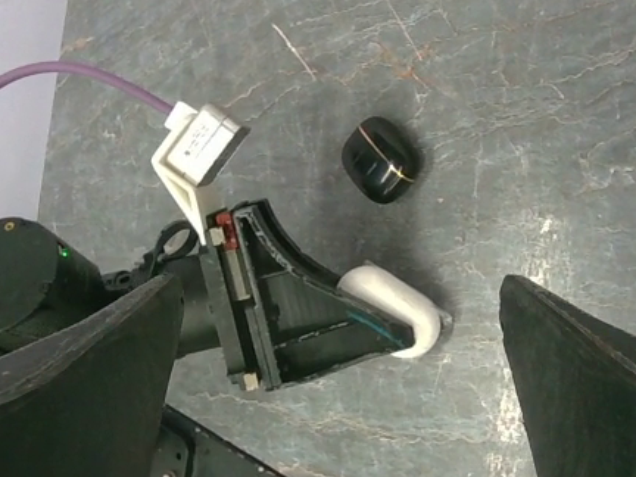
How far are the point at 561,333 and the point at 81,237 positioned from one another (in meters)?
0.596

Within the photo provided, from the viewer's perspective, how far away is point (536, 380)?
4.71 inches

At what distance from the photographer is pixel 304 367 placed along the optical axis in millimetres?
324

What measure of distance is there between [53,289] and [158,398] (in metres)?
0.154

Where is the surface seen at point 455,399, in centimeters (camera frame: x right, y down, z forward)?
(8.2, 9.6, 34.4)

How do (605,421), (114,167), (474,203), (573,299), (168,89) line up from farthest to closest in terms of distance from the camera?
1. (114,167)
2. (168,89)
3. (474,203)
4. (573,299)
5. (605,421)

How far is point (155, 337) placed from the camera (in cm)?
13.2

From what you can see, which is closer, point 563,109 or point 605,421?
point 605,421

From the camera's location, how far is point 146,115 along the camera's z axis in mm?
555

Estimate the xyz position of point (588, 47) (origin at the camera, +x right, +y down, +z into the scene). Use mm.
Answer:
(146, -103, 297)

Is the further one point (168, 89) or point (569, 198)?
point (168, 89)

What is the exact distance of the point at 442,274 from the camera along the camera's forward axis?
351mm

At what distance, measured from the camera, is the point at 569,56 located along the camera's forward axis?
0.303m

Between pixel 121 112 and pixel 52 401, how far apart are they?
54.1 cm

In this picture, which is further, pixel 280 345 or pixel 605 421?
pixel 280 345

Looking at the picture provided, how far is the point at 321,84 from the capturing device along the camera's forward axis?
41.6cm

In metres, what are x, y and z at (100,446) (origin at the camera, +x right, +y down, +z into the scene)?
(-0.038, 0.036, 0.103)

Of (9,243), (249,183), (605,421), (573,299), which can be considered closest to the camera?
(605,421)

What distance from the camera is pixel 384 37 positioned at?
1.250 ft

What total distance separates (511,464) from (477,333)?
0.242 ft

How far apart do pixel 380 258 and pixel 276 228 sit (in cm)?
8.5

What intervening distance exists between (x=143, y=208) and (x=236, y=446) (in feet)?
0.768

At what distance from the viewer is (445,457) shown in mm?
348
